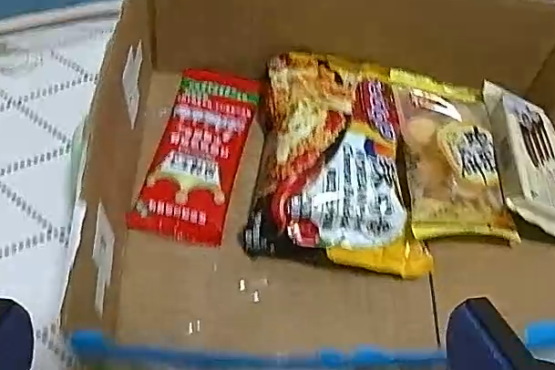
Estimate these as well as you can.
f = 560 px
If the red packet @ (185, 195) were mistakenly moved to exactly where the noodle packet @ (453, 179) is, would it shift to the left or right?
right
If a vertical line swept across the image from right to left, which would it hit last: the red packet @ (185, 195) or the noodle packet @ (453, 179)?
the red packet
